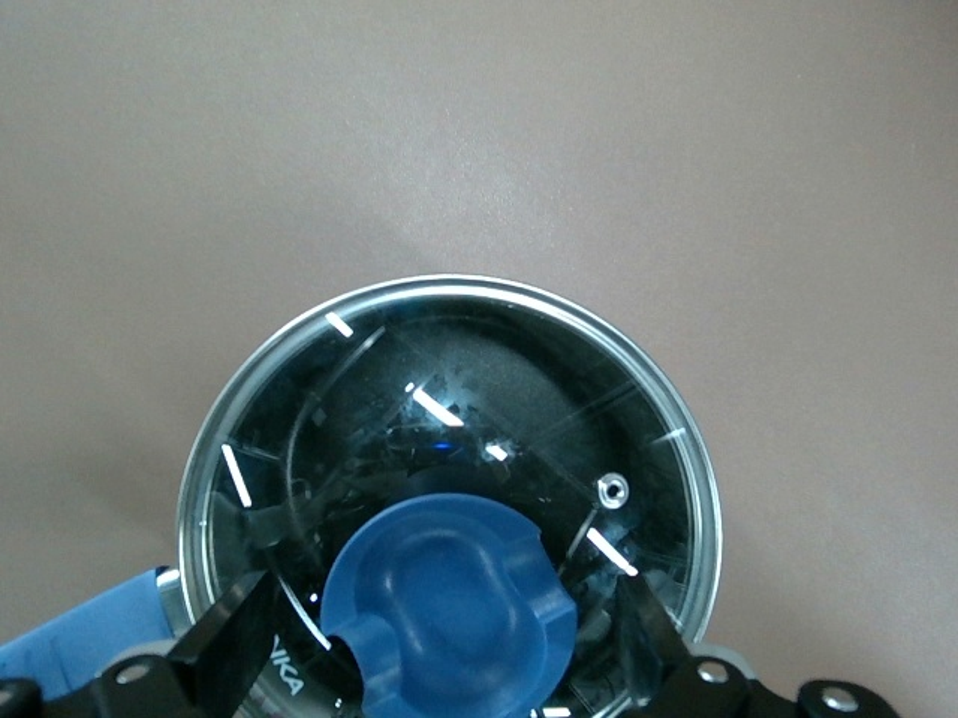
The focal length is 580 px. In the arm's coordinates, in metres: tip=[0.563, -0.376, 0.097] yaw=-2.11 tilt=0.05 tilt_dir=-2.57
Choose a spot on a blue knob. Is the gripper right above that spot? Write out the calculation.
Blue knob: at (448, 600)
Going straight down, the gripper lands at: (447, 584)
Gap right in the picture ≈ 0.000 m
Gap up in the picture ≈ 0.007 m (as if seen from straight overhead; perspective puts the point's pixel below the landing spot)
Picture right, in the arm's axes = (cos(yaw), sin(yaw)) = (cos(-2.11), sin(-2.11)) = (-0.513, -0.858)
Picture up, in the arm's axes = (-sin(yaw), cos(yaw)) = (0.858, -0.513)
Move = gap right × picture right + gap up × picture up = 0.000 × (-0.513, -0.858) + 0.007 × (0.858, -0.513) = (0.006, -0.004) m
New position = tip + move = (0.563, -0.376) + (0.006, -0.004) = (0.569, -0.380) m
Length of the move = √(0.006² + (-0.004)²) = 0.007 m
Lined up (within 0.02 m)? 0.007 < 0.02, so yes
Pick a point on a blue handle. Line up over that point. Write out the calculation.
Blue handle: at (84, 642)
Going straight down, the gripper lands at: (447, 584)
Gap right in the picture ≈ -0.117 m
Gap up in the picture ≈ -0.025 m
Picture right, in the arm's axes = (cos(yaw), sin(yaw)) = (cos(-2.11), sin(-2.11)) = (-0.513, -0.858)
Picture up, in the arm's axes = (-sin(yaw), cos(yaw)) = (0.858, -0.513)
Move = gap right × picture right + gap up × picture up = -0.117 × (-0.513, -0.858) + (-0.025) × (0.858, -0.513) = (0.039, 0.113) m
New position = tip + move = (0.563, -0.376) + (0.039, 0.113) = (0.602, -0.263) m
Length of the move = √(0.039² + 0.113²) = 0.120 m
Lined up before moving (within 0.02 m)? 0.120 ≥ 0.02, so no
